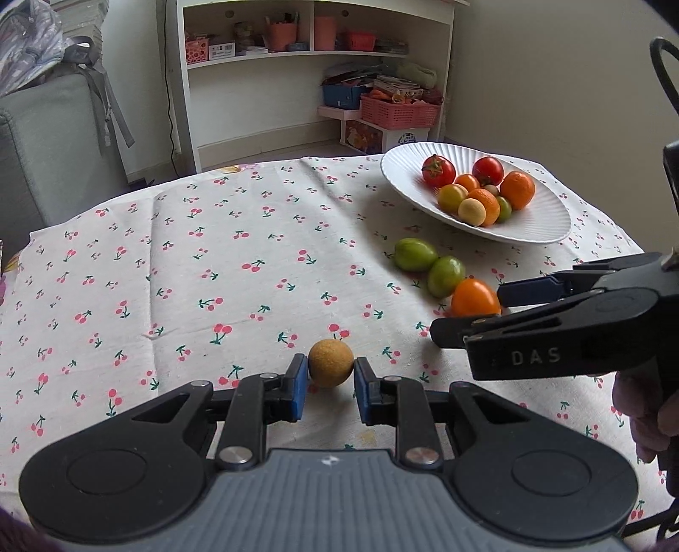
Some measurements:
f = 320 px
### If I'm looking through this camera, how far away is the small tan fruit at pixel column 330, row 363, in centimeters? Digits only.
15.0

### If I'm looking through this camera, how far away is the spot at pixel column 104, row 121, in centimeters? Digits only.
52.3

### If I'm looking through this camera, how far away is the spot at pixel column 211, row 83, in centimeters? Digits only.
95.1

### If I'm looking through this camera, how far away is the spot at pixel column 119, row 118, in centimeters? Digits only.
55.2

